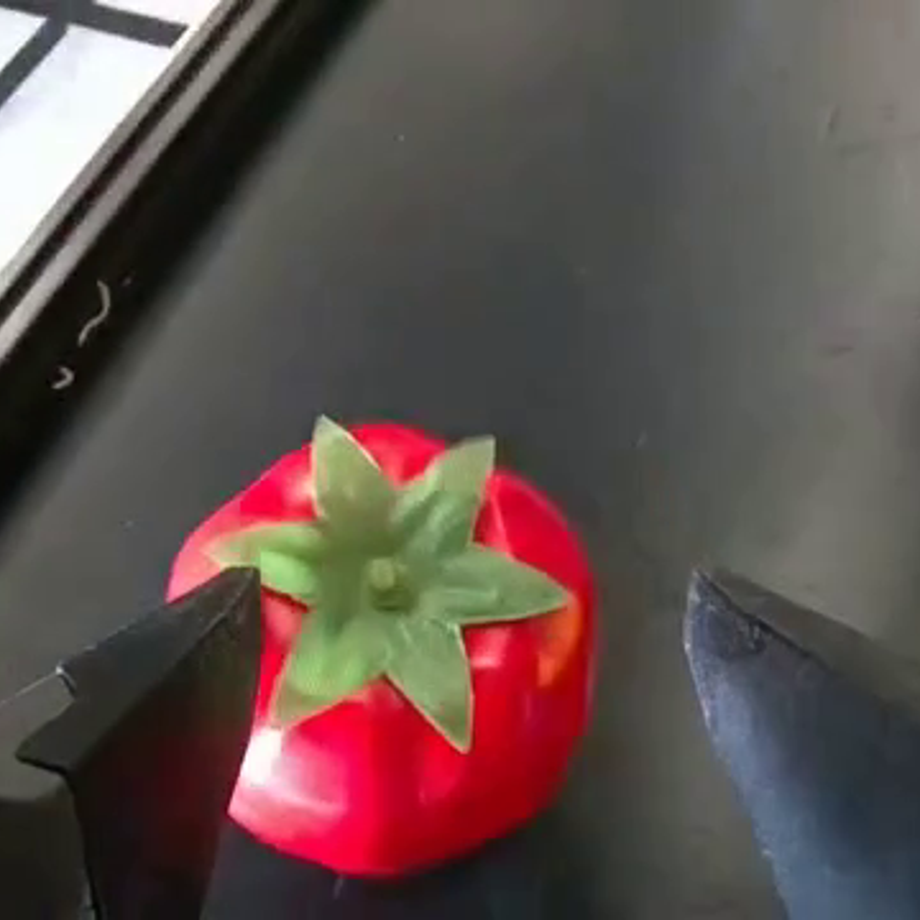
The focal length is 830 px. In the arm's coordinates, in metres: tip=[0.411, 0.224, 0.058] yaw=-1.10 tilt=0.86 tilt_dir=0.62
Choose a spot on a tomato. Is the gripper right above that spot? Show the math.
Tomato: at (384, 635)
Going straight down, the gripper lands at: (488, 620)
Error right in the image ≈ -0.014 m
Error up in the image ≈ -0.002 m
Image right, in the arm's axes = (cos(yaw), sin(yaw)) = (cos(-1.10), sin(-1.10)) = (0.454, -0.891)
Image up, in the arm's axes = (-sin(yaw), cos(yaw)) = (0.891, 0.454)
Move = error right × image right + error up × image up = -0.014 × (0.454, -0.891) + (-0.002) × (0.891, 0.454) = (-0.008, 0.012) m
Target = tip + move = (0.411, 0.224) + (-0.008, 0.012) = (0.403, 0.236) m
Length of the move = √((-0.008)² + 0.012²) = 0.014 m
Lined up (within 0.02 m)? 0.014 < 0.02, so yes
